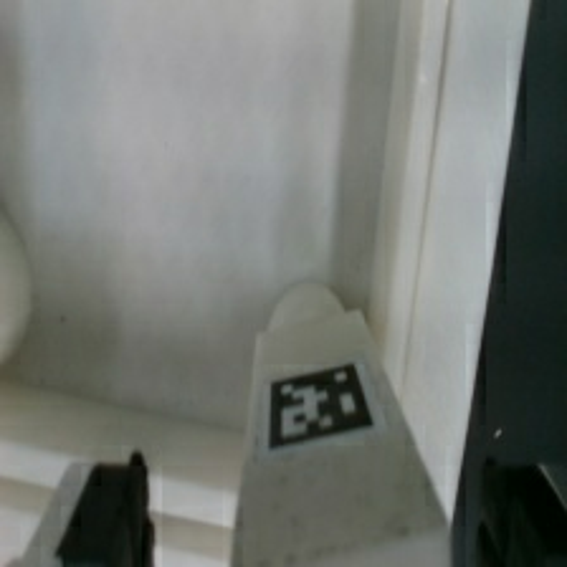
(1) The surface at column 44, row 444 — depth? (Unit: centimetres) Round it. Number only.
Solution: 12
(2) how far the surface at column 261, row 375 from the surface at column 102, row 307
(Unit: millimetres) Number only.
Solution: 72
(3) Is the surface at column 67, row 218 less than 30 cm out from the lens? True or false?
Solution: True.
